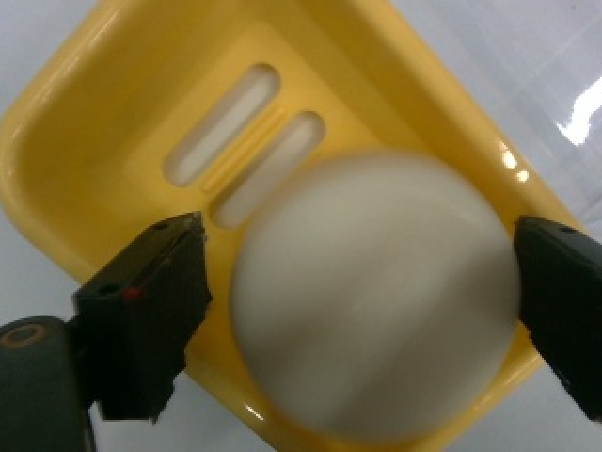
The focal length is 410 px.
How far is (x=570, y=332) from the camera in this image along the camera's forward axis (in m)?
0.071

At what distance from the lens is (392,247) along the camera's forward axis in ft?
0.275

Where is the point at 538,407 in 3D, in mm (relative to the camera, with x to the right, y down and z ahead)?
(86, 66, 143)

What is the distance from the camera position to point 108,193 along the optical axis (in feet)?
0.368

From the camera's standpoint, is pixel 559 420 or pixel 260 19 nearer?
pixel 260 19

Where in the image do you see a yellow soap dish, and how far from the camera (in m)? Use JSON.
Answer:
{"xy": [98, 123], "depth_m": 0.103}

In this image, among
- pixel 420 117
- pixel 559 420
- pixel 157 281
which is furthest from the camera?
pixel 559 420

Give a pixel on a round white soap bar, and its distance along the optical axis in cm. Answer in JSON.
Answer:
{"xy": [377, 304], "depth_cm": 8.5}

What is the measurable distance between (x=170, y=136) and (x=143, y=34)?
0.028m

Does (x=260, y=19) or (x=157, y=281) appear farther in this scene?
(x=260, y=19)

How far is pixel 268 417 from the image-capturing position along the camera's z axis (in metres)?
0.104

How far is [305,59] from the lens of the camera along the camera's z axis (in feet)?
0.353

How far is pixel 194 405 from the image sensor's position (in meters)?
0.145

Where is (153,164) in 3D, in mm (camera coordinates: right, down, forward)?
(-41, -17, 115)

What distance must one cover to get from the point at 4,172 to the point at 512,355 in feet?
0.414

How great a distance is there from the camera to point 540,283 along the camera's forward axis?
0.255 feet

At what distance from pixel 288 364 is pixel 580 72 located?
118 millimetres

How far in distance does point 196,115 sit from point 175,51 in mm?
17

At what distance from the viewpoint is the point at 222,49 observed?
0.352ft
